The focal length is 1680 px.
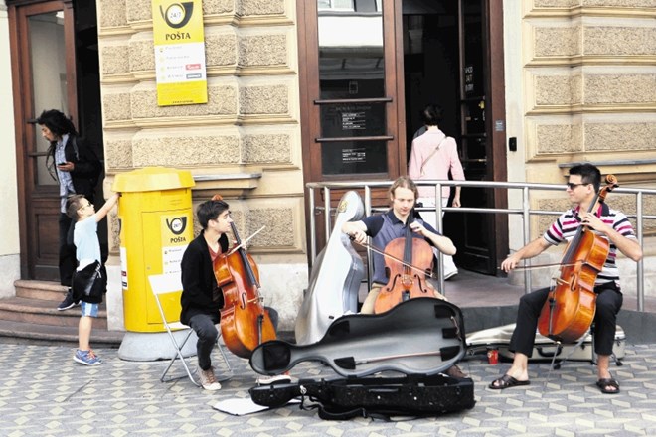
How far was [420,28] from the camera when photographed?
715 inches

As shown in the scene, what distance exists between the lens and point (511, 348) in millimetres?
10538

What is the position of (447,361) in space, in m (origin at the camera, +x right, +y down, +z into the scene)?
(0.70, 0.83, 9.79)

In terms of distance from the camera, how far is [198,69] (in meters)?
13.4

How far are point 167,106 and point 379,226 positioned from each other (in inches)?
126

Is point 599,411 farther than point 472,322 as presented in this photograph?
No

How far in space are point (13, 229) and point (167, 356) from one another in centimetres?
440

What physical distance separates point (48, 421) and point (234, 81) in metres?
4.36

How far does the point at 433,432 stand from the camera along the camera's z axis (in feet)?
29.3

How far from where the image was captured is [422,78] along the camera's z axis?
1855 cm

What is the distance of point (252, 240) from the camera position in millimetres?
13801

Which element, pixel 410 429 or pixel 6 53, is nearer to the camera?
pixel 410 429

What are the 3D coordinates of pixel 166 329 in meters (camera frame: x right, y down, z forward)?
(-1.14, 0.79, 11.92)

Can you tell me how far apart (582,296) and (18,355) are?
5363mm

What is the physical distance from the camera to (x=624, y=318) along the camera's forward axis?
40.5 feet

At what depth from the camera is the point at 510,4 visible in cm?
1413

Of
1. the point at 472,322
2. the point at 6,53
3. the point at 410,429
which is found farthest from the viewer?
the point at 6,53

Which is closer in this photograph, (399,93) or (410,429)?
(410,429)

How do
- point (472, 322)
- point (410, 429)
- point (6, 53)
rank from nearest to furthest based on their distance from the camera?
1. point (410, 429)
2. point (472, 322)
3. point (6, 53)

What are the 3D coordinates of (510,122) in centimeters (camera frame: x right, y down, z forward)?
(154, -81, 1424)

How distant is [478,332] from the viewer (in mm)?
11848

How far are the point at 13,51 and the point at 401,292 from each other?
736 centimetres

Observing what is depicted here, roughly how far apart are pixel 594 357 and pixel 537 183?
2.22 meters
